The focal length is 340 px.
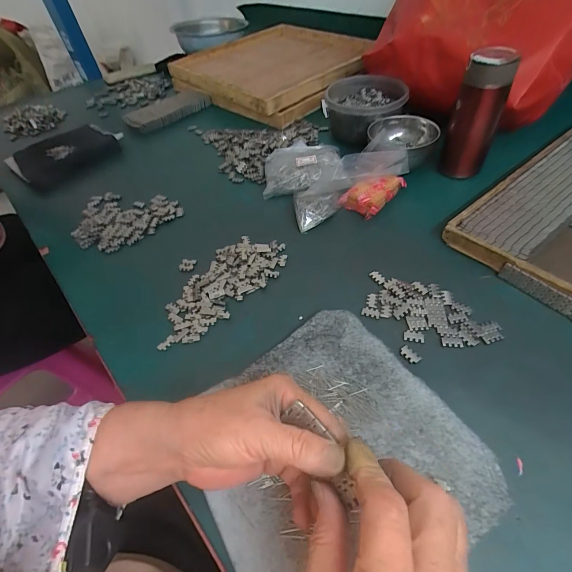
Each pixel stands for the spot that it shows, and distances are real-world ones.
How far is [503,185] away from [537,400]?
309mm

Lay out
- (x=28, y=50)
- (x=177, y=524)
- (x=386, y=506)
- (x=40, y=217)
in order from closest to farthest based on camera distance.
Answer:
(x=386, y=506)
(x=177, y=524)
(x=40, y=217)
(x=28, y=50)

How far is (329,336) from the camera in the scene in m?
0.353

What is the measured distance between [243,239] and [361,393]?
272 mm

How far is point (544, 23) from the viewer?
459mm

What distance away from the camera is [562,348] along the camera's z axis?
0.331 meters

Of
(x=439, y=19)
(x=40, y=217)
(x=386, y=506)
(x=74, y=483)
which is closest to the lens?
(x=386, y=506)

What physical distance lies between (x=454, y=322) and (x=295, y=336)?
171 mm

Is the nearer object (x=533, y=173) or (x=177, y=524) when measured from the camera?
(x=177, y=524)

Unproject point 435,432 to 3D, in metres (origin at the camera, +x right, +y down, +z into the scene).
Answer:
(0.127, 0.124, 0.285)

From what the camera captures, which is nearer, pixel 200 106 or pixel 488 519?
pixel 488 519

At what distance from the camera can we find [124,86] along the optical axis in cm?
99.1

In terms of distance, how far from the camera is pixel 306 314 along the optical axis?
383mm

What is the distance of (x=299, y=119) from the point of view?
72.5 cm

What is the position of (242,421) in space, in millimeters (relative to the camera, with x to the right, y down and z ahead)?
(-27, 84, 208)

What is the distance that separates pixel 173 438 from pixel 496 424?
10.50 inches

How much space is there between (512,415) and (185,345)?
0.327 meters

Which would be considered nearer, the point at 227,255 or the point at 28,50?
the point at 227,255

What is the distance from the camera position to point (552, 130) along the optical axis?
22.35 inches

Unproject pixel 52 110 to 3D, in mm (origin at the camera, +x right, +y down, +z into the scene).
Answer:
(-610, -459, 876)

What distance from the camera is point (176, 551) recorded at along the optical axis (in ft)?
1.094

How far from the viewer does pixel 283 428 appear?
207 millimetres

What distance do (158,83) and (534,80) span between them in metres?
0.942
